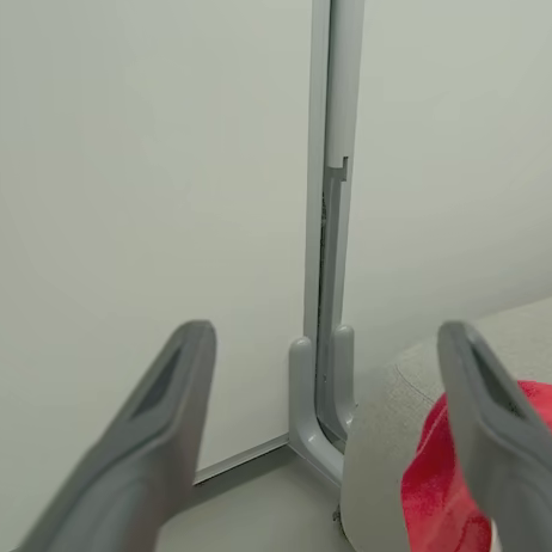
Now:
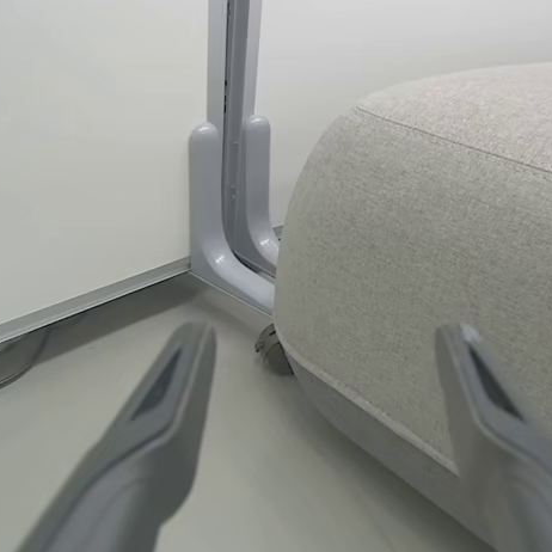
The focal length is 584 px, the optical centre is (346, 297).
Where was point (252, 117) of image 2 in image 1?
[340, 326]
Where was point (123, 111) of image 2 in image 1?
[241, 339]
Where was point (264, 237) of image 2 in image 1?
[347, 415]
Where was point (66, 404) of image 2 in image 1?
out of view
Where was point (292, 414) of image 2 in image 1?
out of view
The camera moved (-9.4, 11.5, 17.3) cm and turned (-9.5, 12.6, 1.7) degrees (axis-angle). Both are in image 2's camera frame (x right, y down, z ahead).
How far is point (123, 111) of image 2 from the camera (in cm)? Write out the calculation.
In image 1: (241, 339)
Lens distortion: small
Without the rotation = (241, 339) rotated by (9.5, -12.6, -1.7) degrees = (100, 246)
Parallax in y = 246 − 111 = 135 px
Pixels from centre = 246 − 297 = -51 px
Depth = (focal length × move down − pixels from centre × move ahead) ÷ parallax = (584 × 11.5 − (-51) × 17.3) ÷ 135 = (6716 − (-882.3)) ÷ 135 = 7598.3 ÷ 135 = 56.3 cm
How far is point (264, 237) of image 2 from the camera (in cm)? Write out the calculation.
In image 1: (347, 415)
Lens distortion: small
Without the rotation = (347, 415) rotated by (9.5, -12.6, -1.7) degrees = (220, 320)
Parallax in y = 320 − 237 = 83 px
Pixels from centre = 320 − 297 = 23 px
Depth = (focal length × move down − pixels from centre × move ahead) ÷ parallax = (584 × 11.5 − 23 × 17.3) ÷ 83 = (6716 − 397.9) ÷ 83 = 6318.1 ÷ 83 = 76.1 cm
